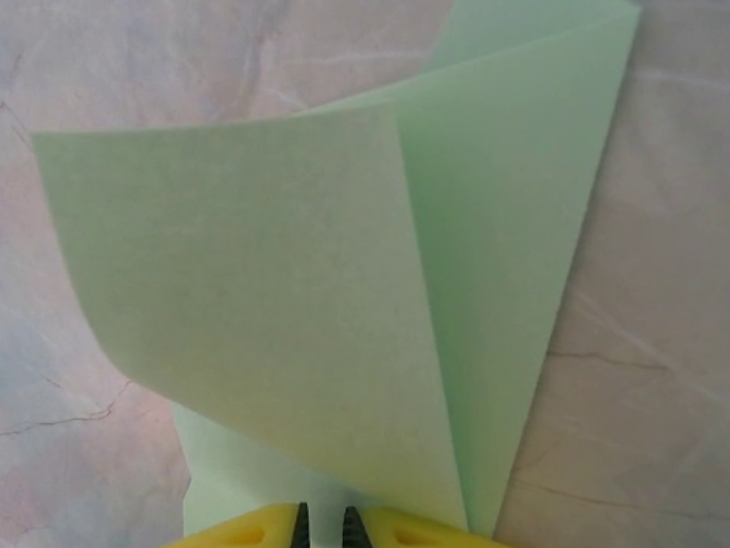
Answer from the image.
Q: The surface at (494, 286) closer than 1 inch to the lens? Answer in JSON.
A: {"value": false}
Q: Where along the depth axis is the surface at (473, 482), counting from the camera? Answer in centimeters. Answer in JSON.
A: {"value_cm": 7.7}
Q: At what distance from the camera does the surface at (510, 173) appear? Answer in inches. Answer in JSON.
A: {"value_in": 2.5}
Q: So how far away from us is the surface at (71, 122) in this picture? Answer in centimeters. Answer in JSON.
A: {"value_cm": 9.3}
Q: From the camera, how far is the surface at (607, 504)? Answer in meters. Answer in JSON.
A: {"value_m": 0.069}
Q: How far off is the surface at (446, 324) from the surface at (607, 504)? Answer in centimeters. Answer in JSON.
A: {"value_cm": 2.7}
